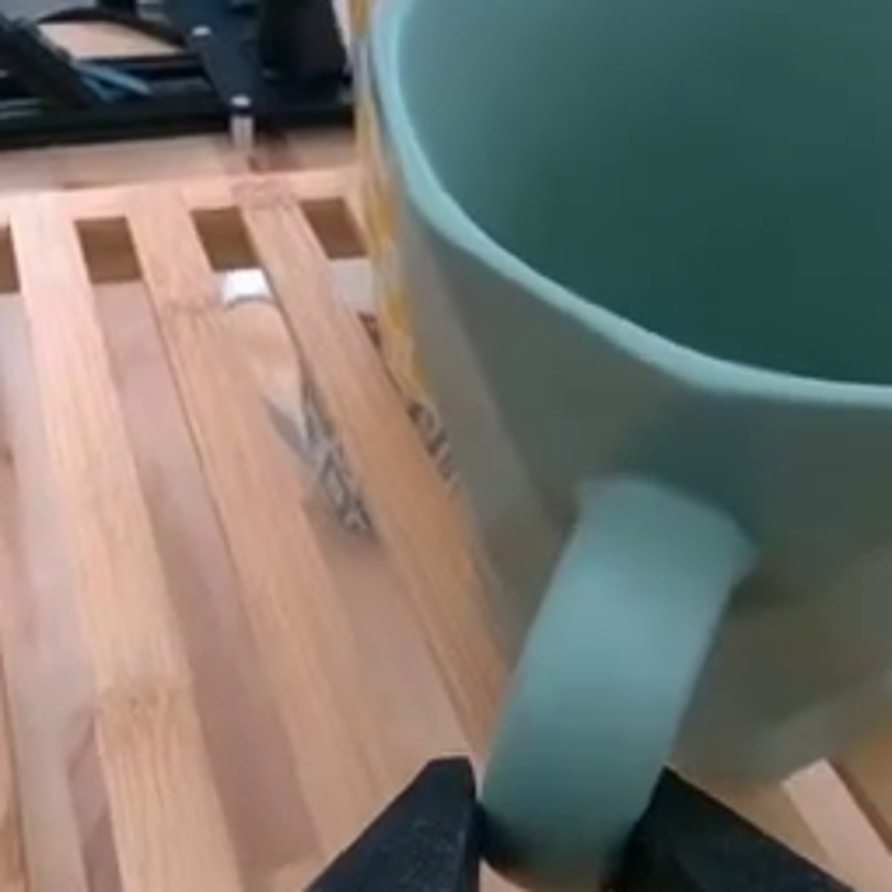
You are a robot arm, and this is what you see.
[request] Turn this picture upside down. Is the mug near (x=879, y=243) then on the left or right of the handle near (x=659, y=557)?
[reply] Left.
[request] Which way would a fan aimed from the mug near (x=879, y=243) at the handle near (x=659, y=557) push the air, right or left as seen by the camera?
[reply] Left.
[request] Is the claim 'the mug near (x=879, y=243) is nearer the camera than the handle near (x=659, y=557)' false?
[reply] Yes.
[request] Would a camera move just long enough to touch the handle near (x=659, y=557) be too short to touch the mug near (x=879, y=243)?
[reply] Yes.
